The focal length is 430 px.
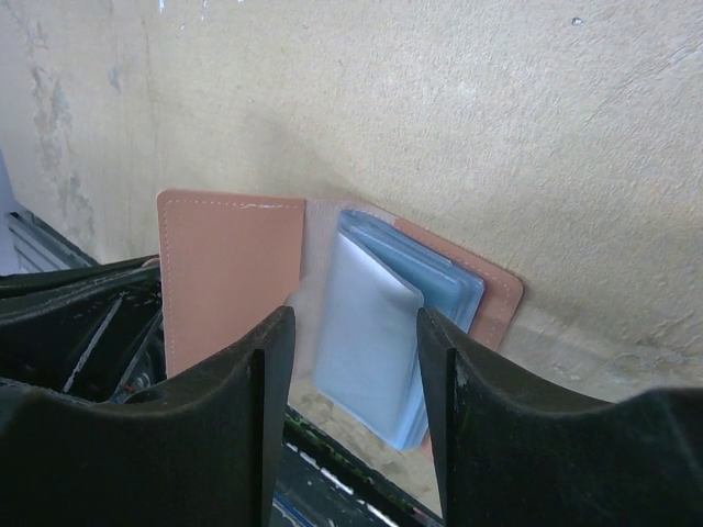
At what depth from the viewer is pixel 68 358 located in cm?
19.9

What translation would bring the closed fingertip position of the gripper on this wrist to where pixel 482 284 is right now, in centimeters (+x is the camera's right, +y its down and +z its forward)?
(4.7, -1.0, 1.2)

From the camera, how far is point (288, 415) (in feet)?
0.96

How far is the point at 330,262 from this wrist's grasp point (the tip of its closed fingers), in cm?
5.4

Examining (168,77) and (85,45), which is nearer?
(168,77)

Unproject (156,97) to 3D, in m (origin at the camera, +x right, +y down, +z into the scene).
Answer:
(-0.128, -0.109, 0.270)

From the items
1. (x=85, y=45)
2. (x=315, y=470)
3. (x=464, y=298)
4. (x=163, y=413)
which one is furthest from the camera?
(x=85, y=45)

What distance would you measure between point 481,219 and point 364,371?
0.273 feet

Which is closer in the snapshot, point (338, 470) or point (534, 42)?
point (534, 42)

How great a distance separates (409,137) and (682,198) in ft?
0.30

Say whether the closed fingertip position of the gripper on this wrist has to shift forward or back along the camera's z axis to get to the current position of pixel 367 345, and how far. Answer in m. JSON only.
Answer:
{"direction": "forward", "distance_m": 0.036}

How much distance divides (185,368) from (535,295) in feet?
0.50

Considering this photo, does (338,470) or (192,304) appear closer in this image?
(192,304)

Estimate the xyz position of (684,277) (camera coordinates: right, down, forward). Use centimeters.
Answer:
(9.4, 0.2, 12.3)

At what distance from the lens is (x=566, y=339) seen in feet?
0.50

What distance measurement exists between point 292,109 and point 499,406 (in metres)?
0.17

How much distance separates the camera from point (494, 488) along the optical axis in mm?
67

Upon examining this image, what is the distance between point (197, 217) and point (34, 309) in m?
0.08

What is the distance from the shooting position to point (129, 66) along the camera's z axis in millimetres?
280

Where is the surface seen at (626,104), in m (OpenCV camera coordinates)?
(0.075, -0.046, 0.120)

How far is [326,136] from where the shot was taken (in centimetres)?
19.2

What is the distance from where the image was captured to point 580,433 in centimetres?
4.5

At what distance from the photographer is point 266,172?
0.740 feet

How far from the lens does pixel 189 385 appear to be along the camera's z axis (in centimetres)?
8.0

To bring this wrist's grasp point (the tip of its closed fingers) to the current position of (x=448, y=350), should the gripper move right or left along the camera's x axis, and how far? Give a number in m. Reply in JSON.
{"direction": "right", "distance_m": 0.022}

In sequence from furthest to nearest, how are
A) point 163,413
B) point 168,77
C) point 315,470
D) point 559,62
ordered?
point 315,470 → point 168,77 → point 559,62 → point 163,413

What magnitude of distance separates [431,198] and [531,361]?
0.07m
